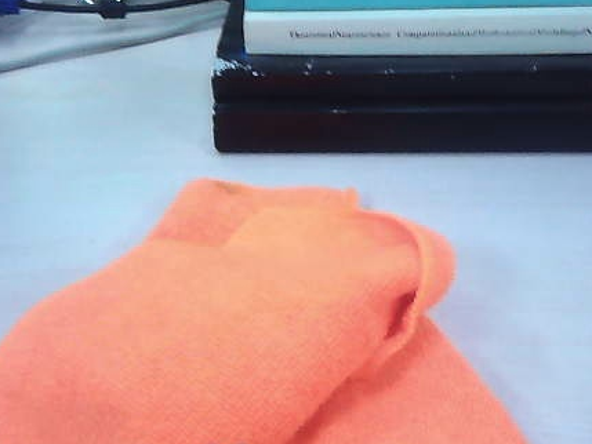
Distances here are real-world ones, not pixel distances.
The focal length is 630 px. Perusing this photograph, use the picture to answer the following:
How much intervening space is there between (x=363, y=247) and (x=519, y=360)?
0.077 meters

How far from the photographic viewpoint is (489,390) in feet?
0.753

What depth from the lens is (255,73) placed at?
363mm

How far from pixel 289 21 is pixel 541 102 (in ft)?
0.506

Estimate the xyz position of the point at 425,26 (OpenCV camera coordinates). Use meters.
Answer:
(0.076, -0.114, 0.368)

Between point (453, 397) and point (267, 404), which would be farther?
point (453, 397)

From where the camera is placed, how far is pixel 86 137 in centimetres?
40.0

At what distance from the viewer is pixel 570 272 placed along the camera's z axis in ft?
0.975

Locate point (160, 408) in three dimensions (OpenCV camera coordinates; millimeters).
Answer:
(-40, 55, 185)

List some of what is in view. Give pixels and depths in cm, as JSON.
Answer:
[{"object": "rag", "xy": [262, 395], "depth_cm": 19.2}]

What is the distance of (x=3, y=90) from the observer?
17.87 inches

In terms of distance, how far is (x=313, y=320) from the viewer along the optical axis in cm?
20.9

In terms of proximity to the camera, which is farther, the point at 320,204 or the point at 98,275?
the point at 320,204

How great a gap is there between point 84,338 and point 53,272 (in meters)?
0.104

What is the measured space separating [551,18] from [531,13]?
0.46 inches

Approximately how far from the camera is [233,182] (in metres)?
0.358

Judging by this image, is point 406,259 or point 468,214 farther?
point 468,214

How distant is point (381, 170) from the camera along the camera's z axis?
1.198ft
